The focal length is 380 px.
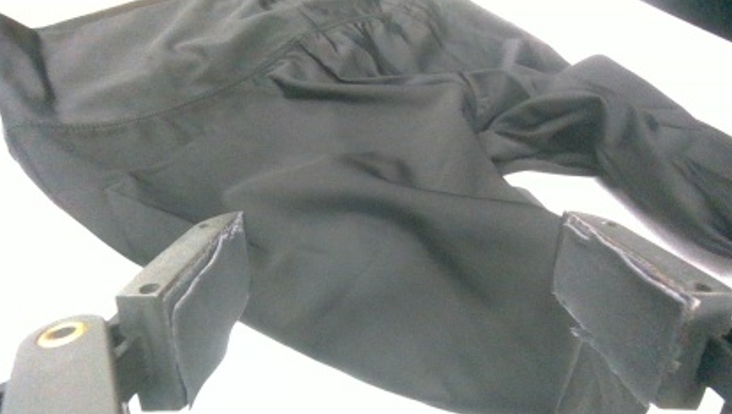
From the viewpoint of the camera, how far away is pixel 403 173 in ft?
0.69

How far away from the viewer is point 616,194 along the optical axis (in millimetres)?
226

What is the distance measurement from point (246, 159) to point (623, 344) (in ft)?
0.59

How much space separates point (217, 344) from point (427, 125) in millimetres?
191

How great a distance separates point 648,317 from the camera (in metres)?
0.07

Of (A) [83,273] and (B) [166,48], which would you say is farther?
(B) [166,48]

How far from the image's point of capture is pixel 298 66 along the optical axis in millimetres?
258

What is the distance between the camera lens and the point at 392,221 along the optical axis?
19.1cm

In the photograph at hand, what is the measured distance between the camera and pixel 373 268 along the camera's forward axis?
0.570ft

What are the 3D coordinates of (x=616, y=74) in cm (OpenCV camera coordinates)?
(19.4, -10.3, 29.6)

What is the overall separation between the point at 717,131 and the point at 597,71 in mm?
88

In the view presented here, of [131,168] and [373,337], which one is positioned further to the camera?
[131,168]

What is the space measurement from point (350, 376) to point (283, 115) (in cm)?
15.0

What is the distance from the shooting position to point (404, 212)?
7.52 inches

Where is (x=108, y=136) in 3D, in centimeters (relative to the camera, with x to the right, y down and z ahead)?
(-13.5, -3.7, 19.8)

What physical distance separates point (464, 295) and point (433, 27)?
237 mm

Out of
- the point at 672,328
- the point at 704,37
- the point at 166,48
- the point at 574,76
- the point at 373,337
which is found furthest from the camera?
the point at 704,37

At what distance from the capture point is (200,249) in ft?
0.25

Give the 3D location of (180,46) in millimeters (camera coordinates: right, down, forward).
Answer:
(-123, -107, 252)

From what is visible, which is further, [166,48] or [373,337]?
[166,48]

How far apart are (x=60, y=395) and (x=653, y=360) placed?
89 millimetres

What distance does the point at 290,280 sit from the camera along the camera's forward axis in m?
0.17

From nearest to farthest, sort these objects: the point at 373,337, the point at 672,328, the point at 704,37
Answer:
the point at 672,328
the point at 373,337
the point at 704,37
